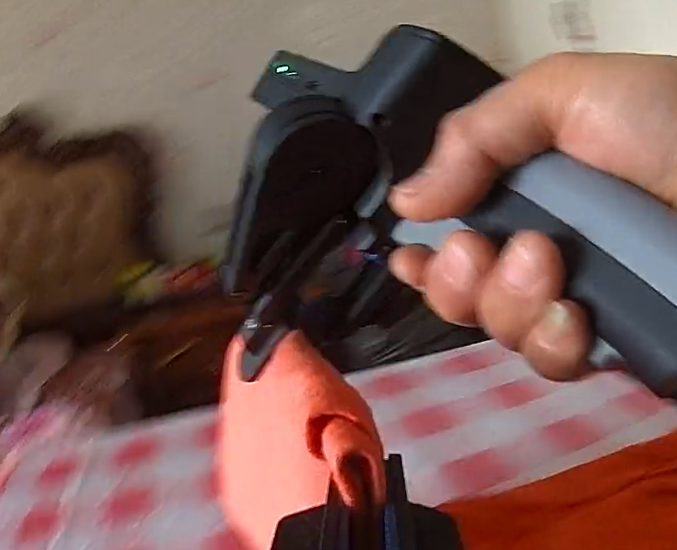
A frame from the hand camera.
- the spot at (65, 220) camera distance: 141.7 cm
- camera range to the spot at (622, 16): 109.9 cm
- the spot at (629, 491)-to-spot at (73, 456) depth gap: 25.3 cm
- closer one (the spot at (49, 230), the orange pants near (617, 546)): the orange pants near (617, 546)
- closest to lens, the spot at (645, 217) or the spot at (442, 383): the spot at (645, 217)
